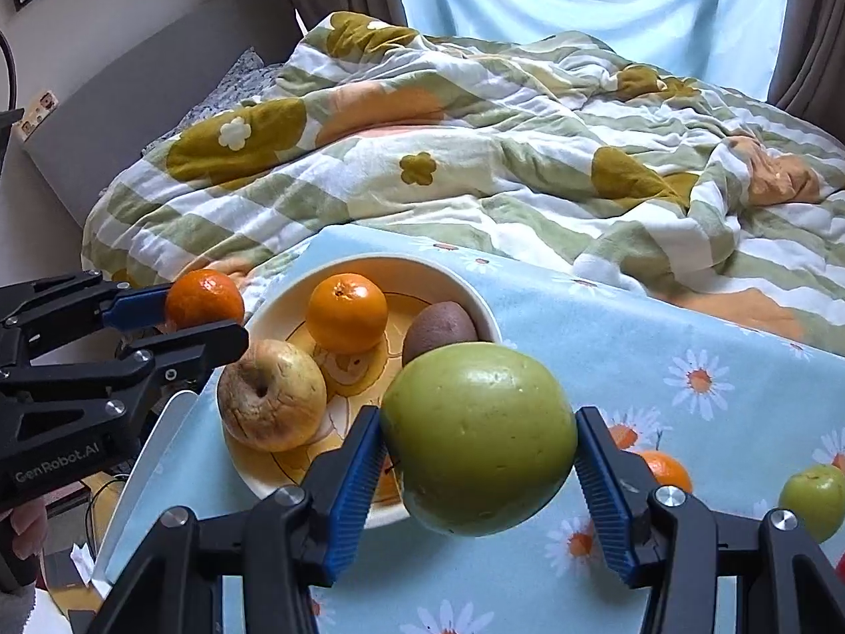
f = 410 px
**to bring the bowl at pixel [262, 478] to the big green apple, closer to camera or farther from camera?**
closer

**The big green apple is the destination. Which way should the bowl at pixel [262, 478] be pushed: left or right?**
right

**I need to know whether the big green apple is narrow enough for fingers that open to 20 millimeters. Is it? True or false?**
False.

